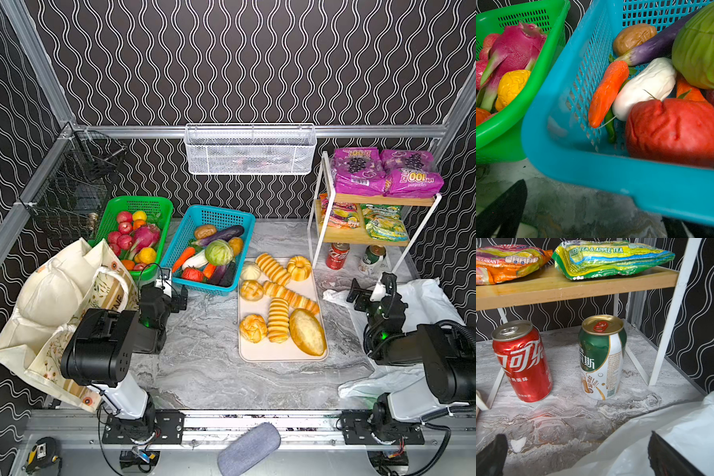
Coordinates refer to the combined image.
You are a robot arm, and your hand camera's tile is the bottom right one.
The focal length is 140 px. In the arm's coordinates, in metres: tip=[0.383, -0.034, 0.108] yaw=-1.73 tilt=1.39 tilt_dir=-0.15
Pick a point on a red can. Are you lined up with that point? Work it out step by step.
Red can: at (523, 361)
Going straight down, the gripper lands at: (581, 472)
Offset right in the image ≈ -0.072 m
Offset up in the image ≈ 0.105 m
Image right, in the arm's axes = (cos(yaw), sin(yaw)) = (cos(-1.73), sin(-1.73)) = (-0.159, -0.987)
Image up, in the arm's axes = (-sin(yaw), cos(yaw)) = (0.987, -0.159)
Move = offset right × image right + offset up × image up = -0.072 × (-0.159, -0.987) + 0.105 × (0.987, -0.159) = (0.115, 0.054) m
New position = tip + move = (0.383, -0.034) + (0.115, 0.054) = (0.498, 0.020) m
Length of the move = √(0.115² + 0.054²) = 0.127 m
Lined up (within 0.02 m)? 0.127 ≥ 0.02, so no
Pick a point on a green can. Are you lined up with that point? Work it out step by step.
Green can: at (602, 356)
Going straight down, the gripper lands at: (581, 472)
Offset right in the image ≈ 0.031 m
Offset up in the image ≈ 0.099 m
Image right, in the arm's axes = (cos(yaw), sin(yaw)) = (cos(-1.73), sin(-1.73)) = (-0.159, -0.987)
Image up, in the arm's axes = (-sin(yaw), cos(yaw)) = (0.987, -0.159)
Move = offset right × image right + offset up × image up = 0.031 × (-0.159, -0.987) + 0.099 × (0.987, -0.159) = (0.093, -0.046) m
New position = tip + move = (0.383, -0.034) + (0.093, -0.046) = (0.476, -0.080) m
Length of the move = √(0.093² + (-0.046)²) = 0.104 m
Lined up (within 0.02 m)? 0.104 ≥ 0.02, so no
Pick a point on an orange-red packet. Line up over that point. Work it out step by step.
Orange-red packet: at (490, 264)
Going straight down, the gripper lands at: (581, 472)
Offset right in the image ≈ -0.099 m
Offset up in the image ≈ 0.159 m
Image right, in the arm's axes = (cos(yaw), sin(yaw)) = (cos(-1.73), sin(-1.73)) = (-0.159, -0.987)
Image up, in the arm's axes = (-sin(yaw), cos(yaw)) = (0.987, -0.159)
Move = offset right × image right + offset up × image up = -0.099 × (-0.159, -0.987) + 0.159 × (0.987, -0.159) = (0.173, 0.072) m
New position = tip + move = (0.383, -0.034) + (0.173, 0.072) = (0.556, 0.038) m
Length of the move = √(0.173² + 0.072²) = 0.187 m
Lined up to begin with (within 0.02 m)? 0.187 ≥ 0.02, so no
